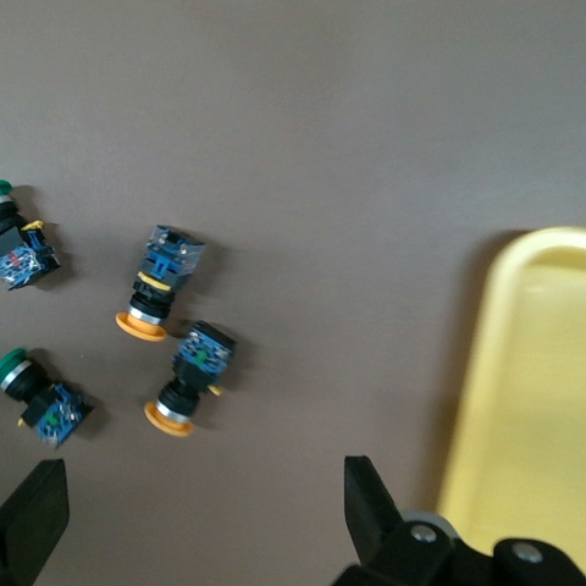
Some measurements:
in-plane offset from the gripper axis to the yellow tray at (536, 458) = Right 22.0 cm / down 7.2 cm.
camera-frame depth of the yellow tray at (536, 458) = 32.6 cm.
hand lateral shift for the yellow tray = Right 22.0 cm.
